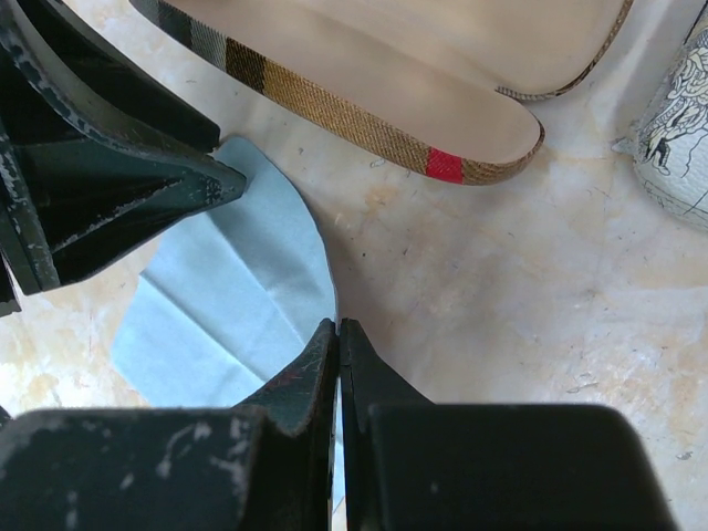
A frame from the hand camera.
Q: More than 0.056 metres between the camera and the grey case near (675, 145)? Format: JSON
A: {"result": true}
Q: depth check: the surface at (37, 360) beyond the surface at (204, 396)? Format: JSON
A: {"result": true}
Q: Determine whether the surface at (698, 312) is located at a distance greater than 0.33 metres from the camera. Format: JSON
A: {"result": false}
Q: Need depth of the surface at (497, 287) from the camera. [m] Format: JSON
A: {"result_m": 0.155}
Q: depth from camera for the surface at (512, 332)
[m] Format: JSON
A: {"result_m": 0.153}
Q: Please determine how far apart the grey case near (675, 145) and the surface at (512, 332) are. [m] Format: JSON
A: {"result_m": 0.074}
